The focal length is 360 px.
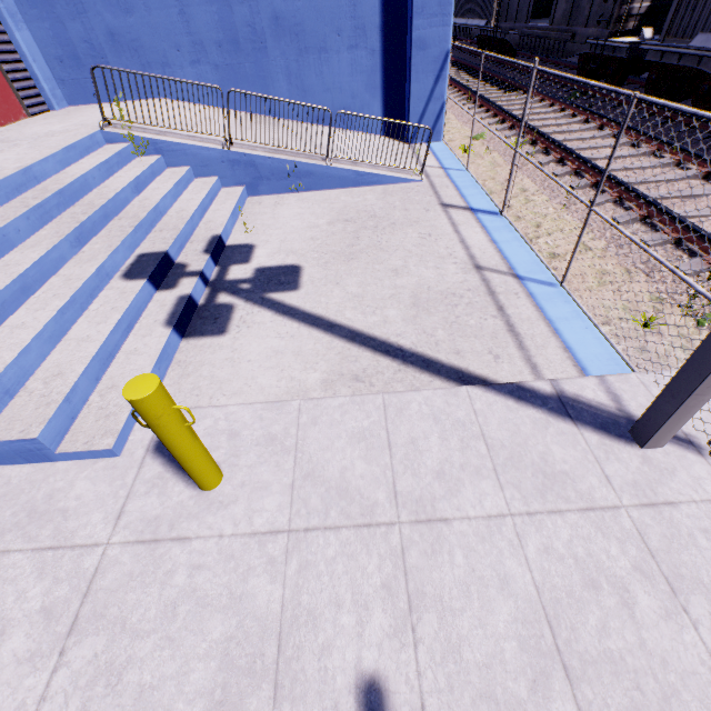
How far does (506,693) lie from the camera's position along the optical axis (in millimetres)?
1946

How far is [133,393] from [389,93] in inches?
421

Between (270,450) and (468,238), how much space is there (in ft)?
15.4

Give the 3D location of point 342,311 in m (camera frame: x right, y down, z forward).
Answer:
(-0.17, -0.58, 4.68)

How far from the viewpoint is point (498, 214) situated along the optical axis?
642cm

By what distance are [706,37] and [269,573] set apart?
14.3m

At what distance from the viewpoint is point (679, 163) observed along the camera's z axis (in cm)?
730

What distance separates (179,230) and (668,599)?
22.7ft

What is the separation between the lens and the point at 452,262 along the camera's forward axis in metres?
5.36

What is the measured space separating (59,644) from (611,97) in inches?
683

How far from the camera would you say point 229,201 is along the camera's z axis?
23.5 ft

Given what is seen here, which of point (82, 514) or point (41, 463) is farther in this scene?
point (41, 463)

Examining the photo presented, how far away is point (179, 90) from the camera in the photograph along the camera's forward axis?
936cm

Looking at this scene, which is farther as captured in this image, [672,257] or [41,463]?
[672,257]

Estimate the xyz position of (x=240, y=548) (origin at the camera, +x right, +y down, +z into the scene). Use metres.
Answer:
(-0.83, 1.40, 2.58)

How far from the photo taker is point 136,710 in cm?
200

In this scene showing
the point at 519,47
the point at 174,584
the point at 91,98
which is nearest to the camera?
the point at 174,584

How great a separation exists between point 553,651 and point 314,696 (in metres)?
1.39

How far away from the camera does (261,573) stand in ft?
8.04

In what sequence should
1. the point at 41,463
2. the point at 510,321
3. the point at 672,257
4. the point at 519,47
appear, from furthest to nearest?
the point at 519,47, the point at 672,257, the point at 510,321, the point at 41,463

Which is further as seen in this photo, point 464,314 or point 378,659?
point 464,314

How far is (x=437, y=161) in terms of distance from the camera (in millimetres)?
8789

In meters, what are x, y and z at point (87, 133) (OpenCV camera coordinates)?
(-5.09, -4.20, 6.74)
